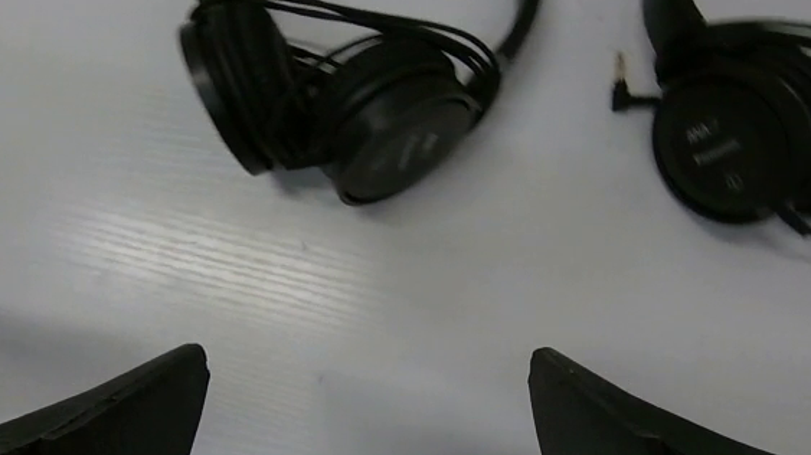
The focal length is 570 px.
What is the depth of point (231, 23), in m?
0.209
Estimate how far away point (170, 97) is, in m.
0.272
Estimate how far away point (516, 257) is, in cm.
25.9
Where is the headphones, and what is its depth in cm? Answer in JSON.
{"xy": [372, 111], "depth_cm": 20.3}
